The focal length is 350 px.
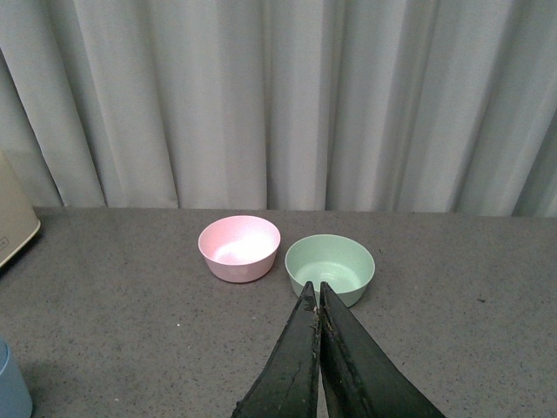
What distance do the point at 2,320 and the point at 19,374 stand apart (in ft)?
0.53

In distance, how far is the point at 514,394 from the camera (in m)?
0.35

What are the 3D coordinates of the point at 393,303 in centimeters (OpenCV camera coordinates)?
(15.3, 12.0, 46.1)

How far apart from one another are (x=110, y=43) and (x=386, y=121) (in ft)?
1.46

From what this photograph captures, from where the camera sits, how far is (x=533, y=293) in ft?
1.56

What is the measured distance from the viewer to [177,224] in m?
0.63

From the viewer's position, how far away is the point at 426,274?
0.51 m

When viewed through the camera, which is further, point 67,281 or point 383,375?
point 67,281

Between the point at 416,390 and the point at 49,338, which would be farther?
the point at 49,338

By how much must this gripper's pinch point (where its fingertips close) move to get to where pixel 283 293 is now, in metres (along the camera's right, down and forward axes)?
(-0.002, 0.088, 0.378)

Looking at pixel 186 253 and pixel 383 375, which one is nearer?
pixel 383 375

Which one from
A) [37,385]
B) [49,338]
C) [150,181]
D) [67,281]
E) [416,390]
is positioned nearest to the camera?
[416,390]

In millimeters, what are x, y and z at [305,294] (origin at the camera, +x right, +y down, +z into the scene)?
(7, 22, 92)

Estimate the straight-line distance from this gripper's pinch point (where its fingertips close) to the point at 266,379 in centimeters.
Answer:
3.8

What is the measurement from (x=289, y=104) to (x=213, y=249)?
268 millimetres

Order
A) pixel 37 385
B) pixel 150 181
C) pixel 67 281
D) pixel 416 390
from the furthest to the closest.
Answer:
pixel 150 181
pixel 67 281
pixel 37 385
pixel 416 390

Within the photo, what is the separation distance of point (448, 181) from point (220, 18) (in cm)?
47.9

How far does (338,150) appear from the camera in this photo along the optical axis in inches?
25.25

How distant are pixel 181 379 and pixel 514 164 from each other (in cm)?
63.5

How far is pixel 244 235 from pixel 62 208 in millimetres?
385

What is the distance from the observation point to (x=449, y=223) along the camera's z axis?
2.062ft

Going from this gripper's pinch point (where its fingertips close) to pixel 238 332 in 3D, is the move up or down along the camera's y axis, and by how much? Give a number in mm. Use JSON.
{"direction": "down", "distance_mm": 123}

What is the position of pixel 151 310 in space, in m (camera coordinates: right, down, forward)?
(-0.167, 0.128, 0.453)

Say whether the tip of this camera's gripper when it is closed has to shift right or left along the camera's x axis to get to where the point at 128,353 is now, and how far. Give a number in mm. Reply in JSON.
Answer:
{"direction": "left", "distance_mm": 182}

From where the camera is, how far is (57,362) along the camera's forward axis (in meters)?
0.39

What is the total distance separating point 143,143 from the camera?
0.59 m

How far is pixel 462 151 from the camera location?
1.986ft
